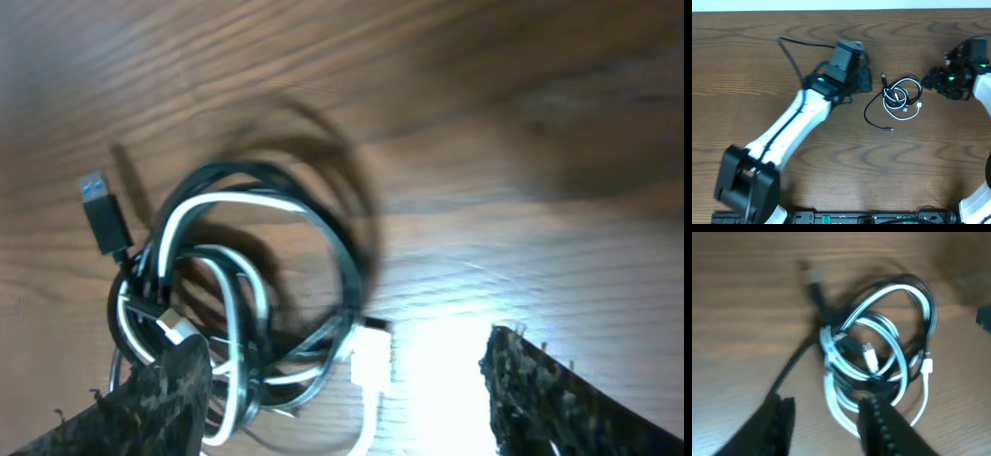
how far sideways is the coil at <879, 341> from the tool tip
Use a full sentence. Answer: The lateral move that lines the hand up with the coil at <879, 341> is 2.0 in right.
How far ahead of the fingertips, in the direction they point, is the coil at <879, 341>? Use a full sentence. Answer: Projected onto the approach axis, the distance from the fingertips to the coil at <879, 341> comes to 6.8 in.
